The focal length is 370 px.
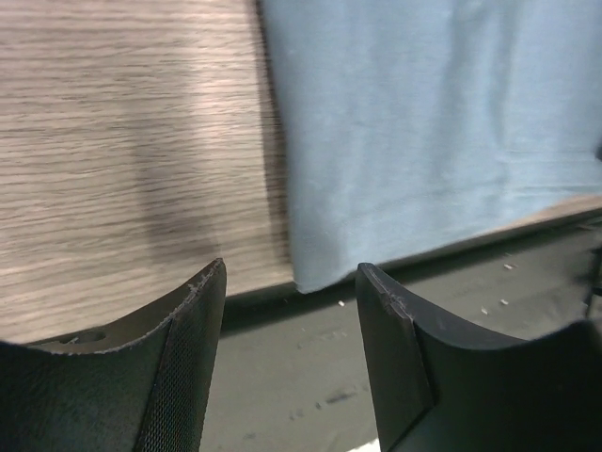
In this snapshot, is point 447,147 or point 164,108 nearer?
point 164,108

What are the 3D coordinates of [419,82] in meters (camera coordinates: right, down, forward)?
(0.053, -0.066, 0.168)

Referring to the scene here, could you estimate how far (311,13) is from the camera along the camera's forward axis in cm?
13.9

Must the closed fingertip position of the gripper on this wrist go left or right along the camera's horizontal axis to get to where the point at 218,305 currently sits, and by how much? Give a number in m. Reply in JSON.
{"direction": "left", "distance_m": 0.027}

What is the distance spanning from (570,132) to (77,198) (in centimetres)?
26.2

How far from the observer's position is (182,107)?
5.16 inches

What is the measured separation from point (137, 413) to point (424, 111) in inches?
6.47

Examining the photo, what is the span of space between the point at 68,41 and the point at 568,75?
0.242m

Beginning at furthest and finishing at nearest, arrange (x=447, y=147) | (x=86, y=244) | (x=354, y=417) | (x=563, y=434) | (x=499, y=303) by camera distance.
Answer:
(x=499, y=303) > (x=354, y=417) > (x=447, y=147) > (x=86, y=244) > (x=563, y=434)

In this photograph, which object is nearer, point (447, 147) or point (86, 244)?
point (86, 244)

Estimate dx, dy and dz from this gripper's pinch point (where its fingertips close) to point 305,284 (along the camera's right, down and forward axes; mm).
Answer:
(5, 7, 15)

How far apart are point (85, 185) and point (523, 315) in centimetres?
27.7

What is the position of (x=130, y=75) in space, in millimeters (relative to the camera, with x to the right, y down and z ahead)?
(-57, -51, 122)

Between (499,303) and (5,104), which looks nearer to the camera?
(5,104)

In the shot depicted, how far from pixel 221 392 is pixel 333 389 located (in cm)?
6.4

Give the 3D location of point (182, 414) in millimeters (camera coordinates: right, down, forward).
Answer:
(-30, 47, 92)

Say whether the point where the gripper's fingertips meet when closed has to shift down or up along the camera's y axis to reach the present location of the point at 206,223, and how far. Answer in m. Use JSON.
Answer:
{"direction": "up", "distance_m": 0.020}

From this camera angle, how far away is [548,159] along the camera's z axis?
0.220 m

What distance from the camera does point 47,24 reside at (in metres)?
0.109

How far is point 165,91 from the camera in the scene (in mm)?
127

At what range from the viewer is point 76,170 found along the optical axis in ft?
0.406

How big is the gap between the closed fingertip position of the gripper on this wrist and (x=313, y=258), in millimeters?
20

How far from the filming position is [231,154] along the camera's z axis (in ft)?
0.470

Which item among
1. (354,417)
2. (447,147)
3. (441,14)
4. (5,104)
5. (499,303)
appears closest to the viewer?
(5,104)

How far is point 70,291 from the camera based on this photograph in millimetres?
134

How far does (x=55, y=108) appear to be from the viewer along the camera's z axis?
0.382ft

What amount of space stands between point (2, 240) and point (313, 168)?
0.115 metres
